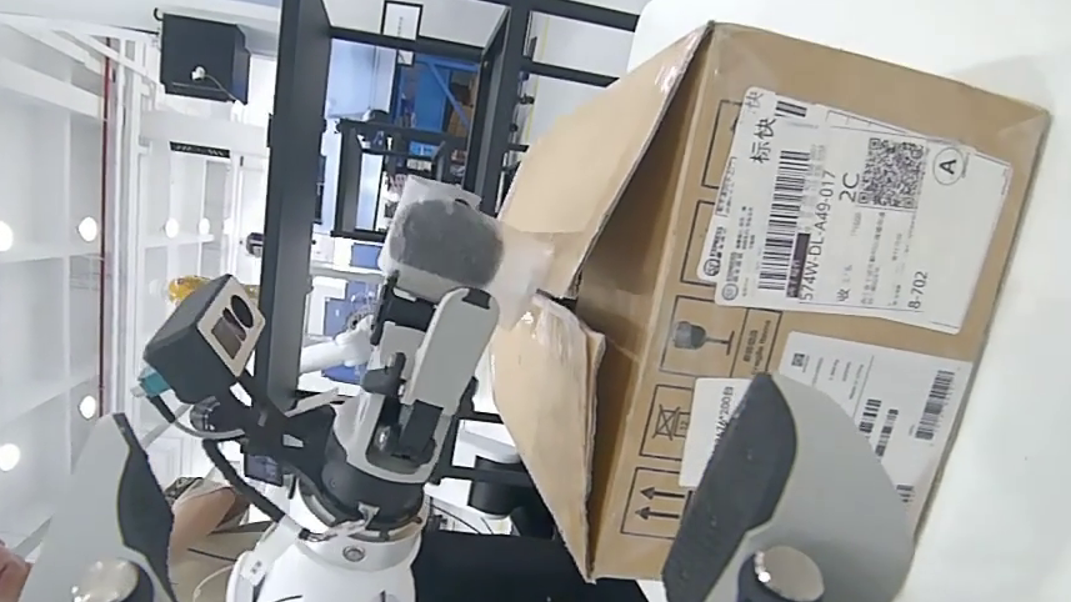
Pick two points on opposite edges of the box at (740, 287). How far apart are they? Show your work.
Real size ≈ 23.7 cm
Edge pixels: (655, 576), (812, 44)
Size in the image = √((812 - 655)² + (576 - 44)²) = 555 px
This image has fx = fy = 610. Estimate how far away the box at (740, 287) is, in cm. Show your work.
Depth = focal length × real size / size in the image = 610 × 23.7 / 555 = 26.0 cm
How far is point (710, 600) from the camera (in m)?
0.077
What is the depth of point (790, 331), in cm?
25.9
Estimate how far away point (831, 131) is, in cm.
24.2
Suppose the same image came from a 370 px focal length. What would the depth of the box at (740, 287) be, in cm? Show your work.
Depth = focal length × real size / size in the image = 370 × 23.7 / 555 = 15.8 cm
